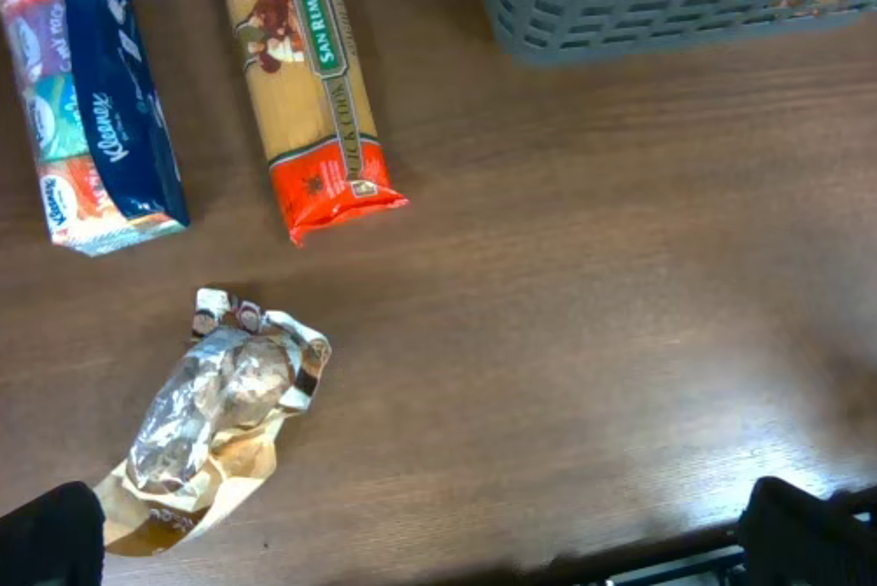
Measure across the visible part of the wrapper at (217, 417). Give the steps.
Actual size ≈ 18.0 cm
Opposite edges: (145, 555), (273, 312)
Apparent size = √((273 - 145)² + (555 - 312)²) = 275 px
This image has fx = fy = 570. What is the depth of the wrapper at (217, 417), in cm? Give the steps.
Distance from the camera = focal length · actual size / apparent size = 570 · 18.0 / 275 = 37.3 cm
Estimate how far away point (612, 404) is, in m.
0.44
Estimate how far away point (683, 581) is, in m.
0.42
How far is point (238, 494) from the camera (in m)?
0.37
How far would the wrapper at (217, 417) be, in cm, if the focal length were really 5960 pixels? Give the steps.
Distance from the camera = focal length · actual size / apparent size = 5960 · 18.0 / 275 = 390.1 cm
